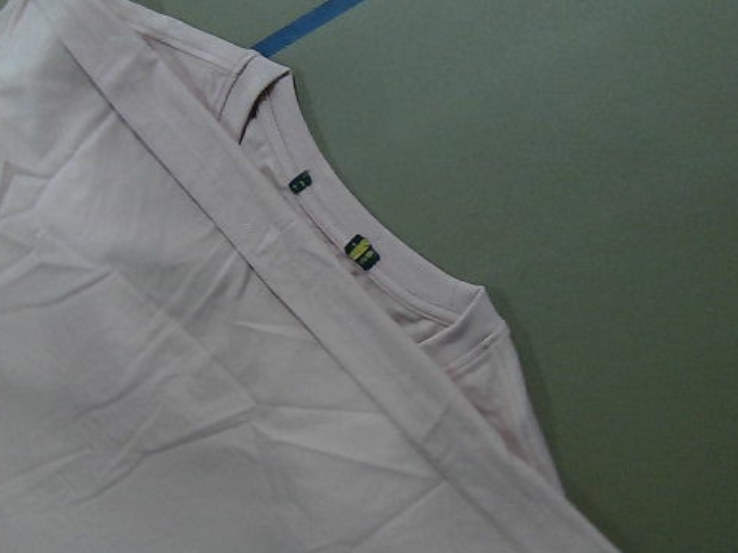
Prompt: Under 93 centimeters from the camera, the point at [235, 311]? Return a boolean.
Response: True

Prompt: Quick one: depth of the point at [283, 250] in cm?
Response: 37.7

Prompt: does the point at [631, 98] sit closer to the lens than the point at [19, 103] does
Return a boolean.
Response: True

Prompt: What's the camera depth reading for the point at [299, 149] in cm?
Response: 37.7

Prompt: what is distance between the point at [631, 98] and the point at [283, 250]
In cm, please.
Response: 18.5

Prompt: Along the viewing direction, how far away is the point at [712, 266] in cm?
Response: 32.4

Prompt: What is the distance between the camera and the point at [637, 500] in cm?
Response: 33.1

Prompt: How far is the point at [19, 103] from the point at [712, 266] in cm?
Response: 38.9

